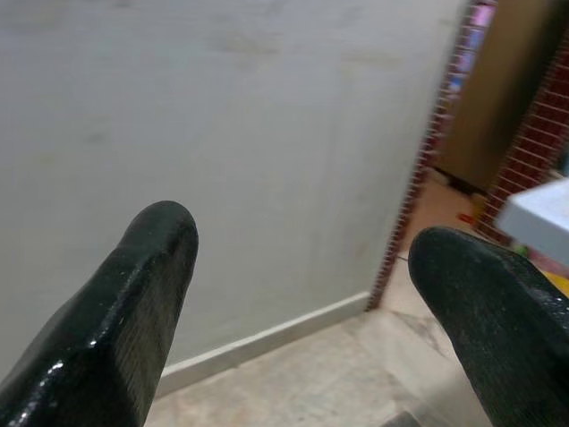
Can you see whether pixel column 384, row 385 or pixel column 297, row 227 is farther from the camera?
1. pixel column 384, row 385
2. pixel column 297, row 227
1
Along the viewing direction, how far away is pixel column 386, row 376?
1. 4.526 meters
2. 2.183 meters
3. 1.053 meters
3
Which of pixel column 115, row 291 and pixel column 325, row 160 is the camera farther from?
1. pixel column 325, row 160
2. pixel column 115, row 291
1
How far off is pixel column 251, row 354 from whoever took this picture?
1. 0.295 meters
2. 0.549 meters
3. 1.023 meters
3
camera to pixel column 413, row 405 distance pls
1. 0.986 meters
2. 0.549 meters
1
